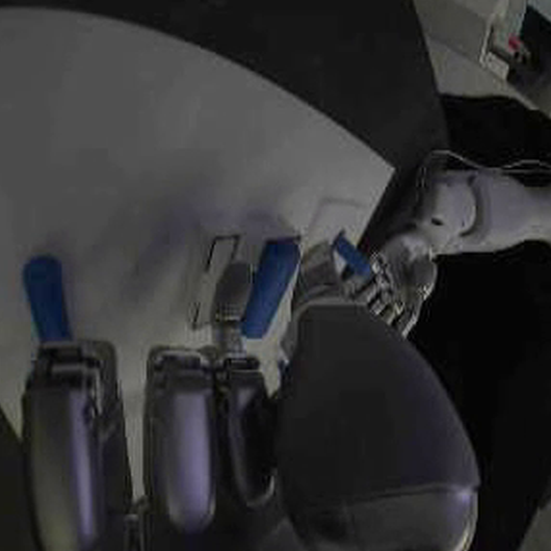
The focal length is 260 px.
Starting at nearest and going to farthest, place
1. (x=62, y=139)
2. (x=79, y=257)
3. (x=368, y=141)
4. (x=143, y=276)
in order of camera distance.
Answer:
(x=62, y=139) → (x=79, y=257) → (x=143, y=276) → (x=368, y=141)

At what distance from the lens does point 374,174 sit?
30.1cm

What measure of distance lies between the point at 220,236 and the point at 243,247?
0.060 feet

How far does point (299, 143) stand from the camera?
0.560ft

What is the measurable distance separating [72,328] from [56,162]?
0.066 metres

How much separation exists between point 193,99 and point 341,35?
110mm

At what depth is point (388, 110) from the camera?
246mm

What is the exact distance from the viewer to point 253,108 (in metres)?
0.128

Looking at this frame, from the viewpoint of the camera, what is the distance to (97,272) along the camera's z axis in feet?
0.350

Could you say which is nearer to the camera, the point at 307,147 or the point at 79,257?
the point at 79,257

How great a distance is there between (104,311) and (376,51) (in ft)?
0.795

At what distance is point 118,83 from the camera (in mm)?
76

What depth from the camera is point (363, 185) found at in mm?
291

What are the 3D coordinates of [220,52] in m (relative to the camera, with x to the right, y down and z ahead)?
(-0.023, -0.079, 0.100)

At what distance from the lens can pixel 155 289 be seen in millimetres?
140

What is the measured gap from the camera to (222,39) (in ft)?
0.319

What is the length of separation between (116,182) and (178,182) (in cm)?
3.1

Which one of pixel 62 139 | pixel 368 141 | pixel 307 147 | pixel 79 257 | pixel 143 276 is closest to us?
pixel 62 139

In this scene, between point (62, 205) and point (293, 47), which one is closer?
point (62, 205)

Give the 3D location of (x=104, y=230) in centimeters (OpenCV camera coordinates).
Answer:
(-7.4, -1.8, 10.1)

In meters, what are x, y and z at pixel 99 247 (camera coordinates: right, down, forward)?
(-0.079, -0.012, 0.102)

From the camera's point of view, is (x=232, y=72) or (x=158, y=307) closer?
(x=232, y=72)

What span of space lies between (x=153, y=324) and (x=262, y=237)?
0.087 metres
